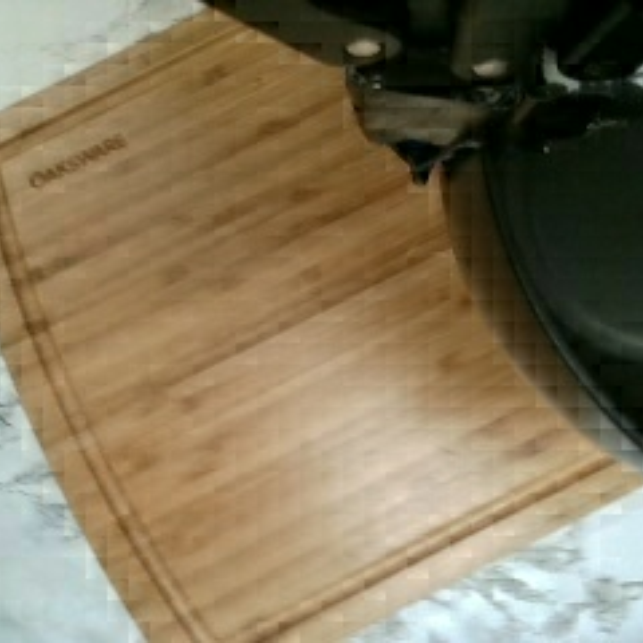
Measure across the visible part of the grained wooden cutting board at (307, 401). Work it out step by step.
Physical size ~ 29.2 cm
Endpoints: (126, 51), (409, 599)
Size in pixels = sqrt((409 - 126)**2 + (599 - 51)**2) = 617 px
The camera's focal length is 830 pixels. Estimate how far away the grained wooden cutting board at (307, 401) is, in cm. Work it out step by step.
Depth = focal length * physical size / size in pixels = 830 * 29.2 / 617 = 39.3 cm
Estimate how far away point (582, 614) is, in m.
0.39
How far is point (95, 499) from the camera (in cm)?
38.1
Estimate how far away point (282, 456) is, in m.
0.38
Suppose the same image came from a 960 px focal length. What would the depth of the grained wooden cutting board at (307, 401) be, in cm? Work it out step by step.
Depth = focal length * physical size / size in pixels = 960 * 29.2 / 617 = 45.4 cm
